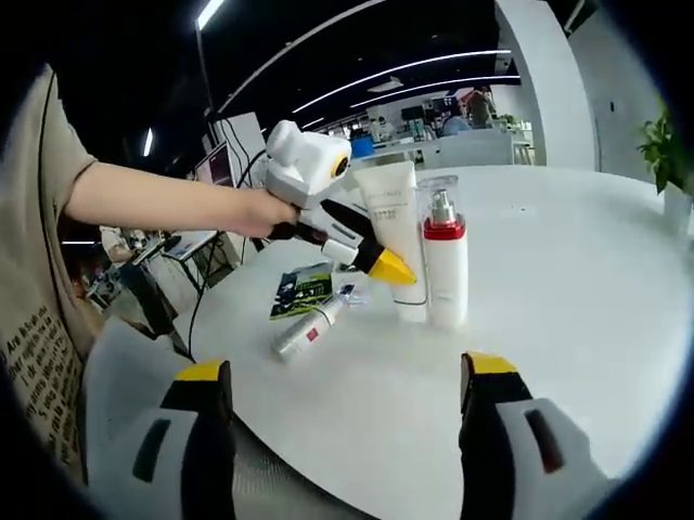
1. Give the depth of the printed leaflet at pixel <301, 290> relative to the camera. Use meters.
0.407 m
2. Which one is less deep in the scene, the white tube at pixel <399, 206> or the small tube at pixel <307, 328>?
The white tube
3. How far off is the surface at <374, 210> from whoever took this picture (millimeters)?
217 mm
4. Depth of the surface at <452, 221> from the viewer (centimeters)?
18.1 cm
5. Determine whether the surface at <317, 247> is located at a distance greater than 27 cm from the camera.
Yes
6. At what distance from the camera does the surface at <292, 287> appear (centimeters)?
43.0 cm
